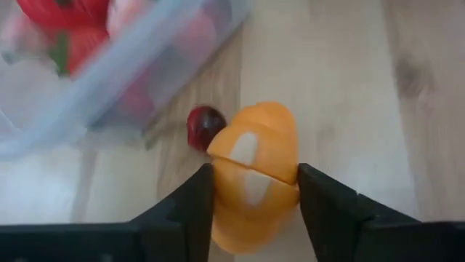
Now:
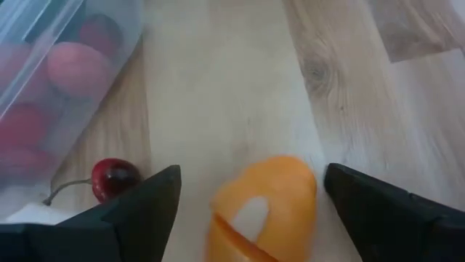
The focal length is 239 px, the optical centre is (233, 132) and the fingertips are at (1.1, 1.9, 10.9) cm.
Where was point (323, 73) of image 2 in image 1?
[415, 76]
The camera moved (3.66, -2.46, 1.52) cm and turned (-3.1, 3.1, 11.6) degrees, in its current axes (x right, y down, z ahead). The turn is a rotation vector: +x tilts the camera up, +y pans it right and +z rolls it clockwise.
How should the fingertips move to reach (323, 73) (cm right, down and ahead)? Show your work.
In image 1: (415, 76)
Lens distortion: small
With the camera's turn undone = (415, 76) rotated by (3.1, -3.1, -11.6) degrees = (383, 31)
Disparity in x = 383 - 323 = 60 px
Pixels from centre = 383 - 233 = 150 px
Depth = (focal length * move right - pixels from centre * move ahead) / disparity = (239 * 3.66 - 150 * 1.52) / 60 = (874.74 - 228) / 60 = 646.74 / 60 = 10.8 cm
Right of the camera = (x - centre x) * depth / focal length = (323 - 233) * 10.8 / 239 = 4.1 cm
Down from the camera = (y - centre y) * depth / focal length = (73 - 132) * 10.8 / 239 = -2.7 cm
From the fingertips = (right, down, depth) - fingertips = (4.1, -2.7, 10.8) - (1.1, 1.9, 10.9) = (3.0, -4.6, -0.1) cm
Would the fingertips close on that exact spot? no
